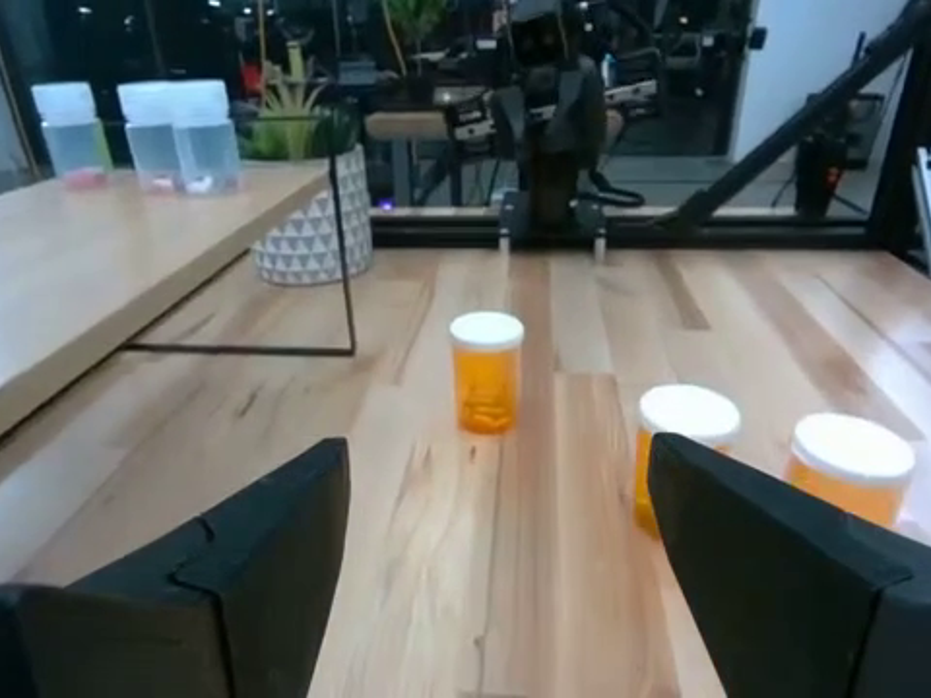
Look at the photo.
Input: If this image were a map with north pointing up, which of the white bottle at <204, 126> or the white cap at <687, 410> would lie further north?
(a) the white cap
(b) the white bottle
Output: b
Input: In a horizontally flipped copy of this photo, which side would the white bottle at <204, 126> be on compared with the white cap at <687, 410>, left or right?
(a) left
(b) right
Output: b
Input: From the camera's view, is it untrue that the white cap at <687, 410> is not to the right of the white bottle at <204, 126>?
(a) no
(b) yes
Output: b
